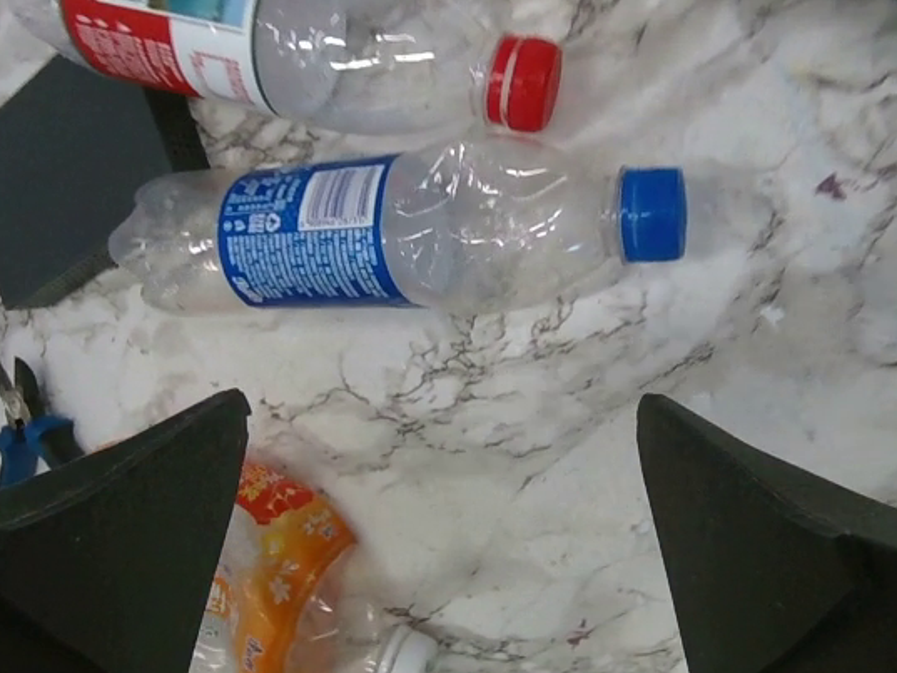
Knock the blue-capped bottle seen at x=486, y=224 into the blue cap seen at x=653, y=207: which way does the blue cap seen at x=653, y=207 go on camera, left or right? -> right
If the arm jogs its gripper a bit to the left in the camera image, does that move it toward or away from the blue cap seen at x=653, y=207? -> away from
